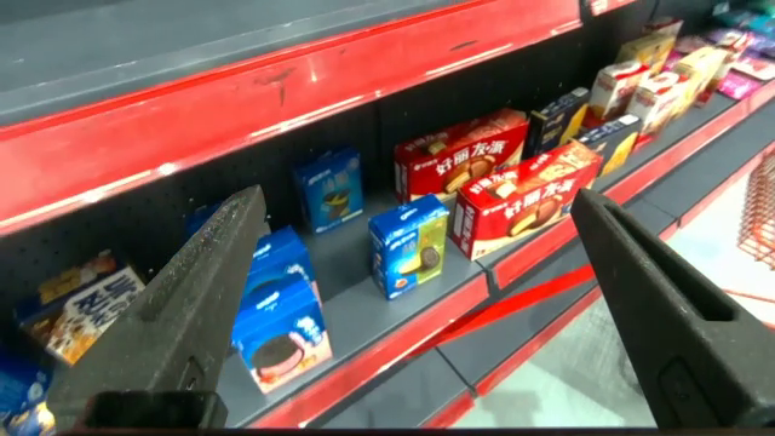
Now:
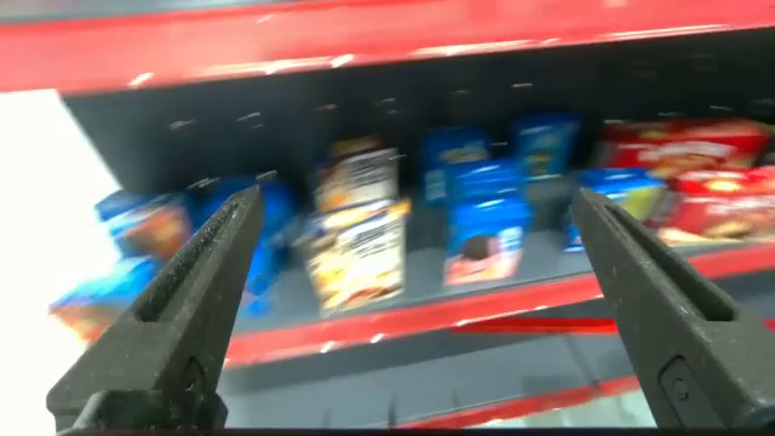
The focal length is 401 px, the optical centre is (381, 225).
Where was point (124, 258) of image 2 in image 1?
out of view
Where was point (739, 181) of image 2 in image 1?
[516, 179]
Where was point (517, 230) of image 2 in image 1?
[312, 317]
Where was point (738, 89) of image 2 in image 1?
[502, 79]
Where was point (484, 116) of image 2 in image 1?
[263, 175]
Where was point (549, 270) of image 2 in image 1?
[373, 327]
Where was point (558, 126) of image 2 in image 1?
[343, 165]
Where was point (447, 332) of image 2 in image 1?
hidden
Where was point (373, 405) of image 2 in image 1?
out of view
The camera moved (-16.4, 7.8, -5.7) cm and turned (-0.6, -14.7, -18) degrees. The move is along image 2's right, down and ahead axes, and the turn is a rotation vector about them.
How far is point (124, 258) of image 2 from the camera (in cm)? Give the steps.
Same point in image 1: out of view, so can't triangulate
Depth ≈ 61.4 cm
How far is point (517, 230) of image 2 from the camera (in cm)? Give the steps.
Same point in image 1: (312, 317)
Lens distortion: small
Without the rotation = (312, 317) rotated by (0.6, 14.7, 18) degrees = (390, 302)
Parallax in x = 390 − 517 = -127 px
Pixels from centre = 390 − 381 = 9 px
Depth = (focal length × move right − pixels from centre × move ahead) / parallax = (401 × (-16.4) − 9 × (-5.7)) / (-127) = (-6576.4 − (-51.3)) / (-127) = -6525.1 / (-127) = 51.4 cm
